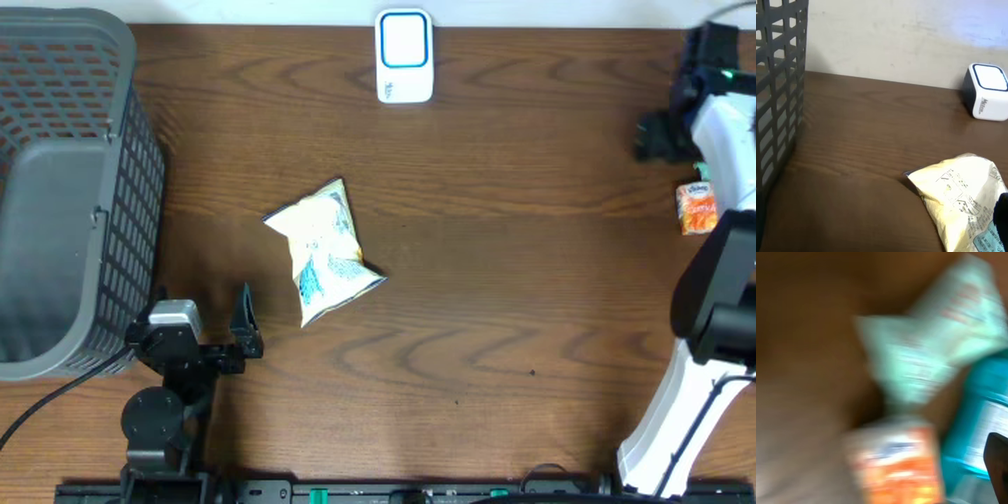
Q1. Gripper-to-pale green packet at (x=934, y=341) alignment offset, please. Report lengths in mm.
A1. 55 right / 22 up

Q2. Distance between end-effector fingertips and the teal bottle at (x=998, y=419), in mm? Just the number.
A2. 154

Q3. From the tips of the fingers, how far forward along the approach axis is the pale green packet at (x=934, y=341), in mm? Just the number.
A3. 98

